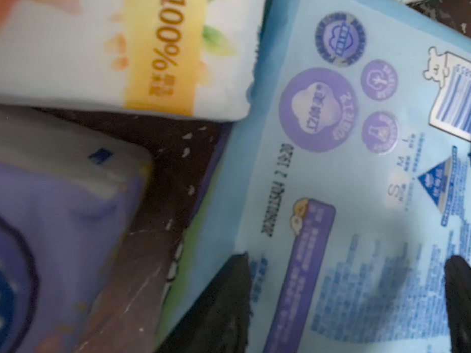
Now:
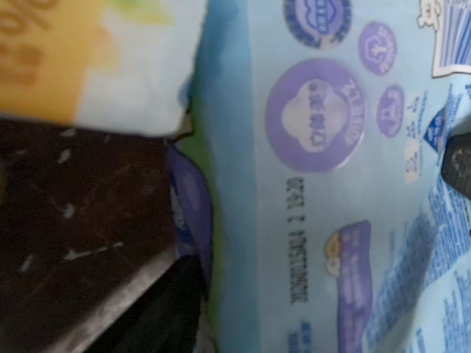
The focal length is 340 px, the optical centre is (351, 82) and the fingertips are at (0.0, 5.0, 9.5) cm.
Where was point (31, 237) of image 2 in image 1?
[170, 207]
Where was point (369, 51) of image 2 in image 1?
[371, 79]
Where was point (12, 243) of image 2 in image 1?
[160, 211]
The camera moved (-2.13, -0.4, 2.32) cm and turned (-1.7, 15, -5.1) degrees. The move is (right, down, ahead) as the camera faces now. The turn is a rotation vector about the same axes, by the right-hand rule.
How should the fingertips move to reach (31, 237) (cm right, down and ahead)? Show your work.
In image 1: (170, 207)
Lens distortion: small
Without the rotation = (170, 207) rotated by (1.7, -15, 5.1) degrees = (24, 196)
Disparity in y = 196 − 237 = -41 px
Pixels from centre = 196 − 82 = 114 px
Depth = (focal length × move down − pixels from centre × move ahead) ÷ disparity = (340 × (-0.4) − 114 × 2.32) ÷ (-41) = (-136 − 264.48) ÷ (-41) = -400.48 ÷ (-41) = 9.8 cm
Right of the camera ≈ -9.2 cm
Down from the camera ≈ 4.2 cm
From the fingertips = (right, down, depth) − fingertips = (-9.2, 4.2, 9.8) − (0.0, 5.0, 9.5) = (-9.2, -0.8, 0.3) cm
Between the fingers? no
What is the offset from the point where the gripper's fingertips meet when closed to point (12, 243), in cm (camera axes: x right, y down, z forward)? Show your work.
In image 1: (160, 211)
Lens distortion: small
Without the rotation = (160, 211) rotated by (1.7, -15, 5.1) degrees = (9, 201)
Disparity in y = 201 − 243 = -42 px
Pixels from centre = 201 − 82 = 119 px
Depth = (focal length × move down − pixels from centre × move ahead) ÷ disparity = (340 × (-0.4) − 119 × 2.32) ÷ (-42) = (-136 − 276.08) ÷ (-42) = -412.08 ÷ (-42) = 9.8 cm
Right of the camera ≈ -9.8 cm
Down from the camera ≈ 4.4 cm
From the fingertips = (right, down, depth) − fingertips = (-9.8, 4.4, 9.8) − (0.0, 5.0, 9.5) = (-9.8, -0.6, 0.3) cm
Between the fingers? no
